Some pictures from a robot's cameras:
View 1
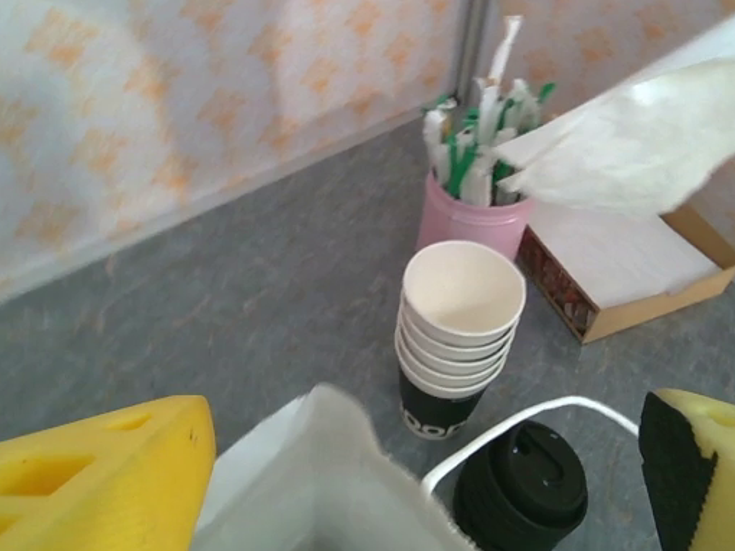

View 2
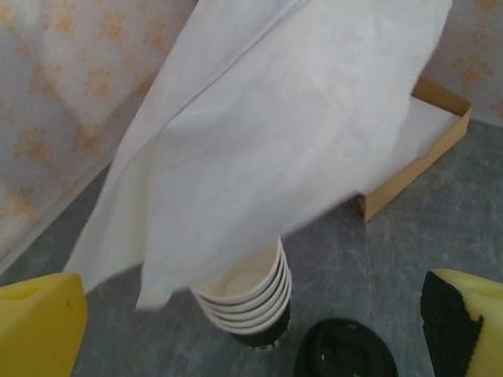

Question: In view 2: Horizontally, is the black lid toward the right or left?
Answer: Right

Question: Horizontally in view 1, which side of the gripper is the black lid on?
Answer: Right

